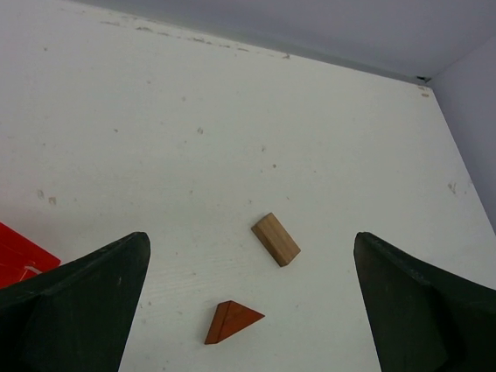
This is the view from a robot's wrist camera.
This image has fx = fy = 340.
> Which of the red plastic bin and the dark reddish-brown triangle is at the greater distance from the camera?
The dark reddish-brown triangle.
> Is the breadth of the tan oblong block smaller than 6 cm? Return a boolean.
True
> What is the distance between the camera and the tan oblong block, in cm? Roughly is fine.
Approx. 41 cm.
> Give me the longest visible dimension of the tan oblong block. Report lengths in cm. Roughly is fine.
Approx. 6 cm.
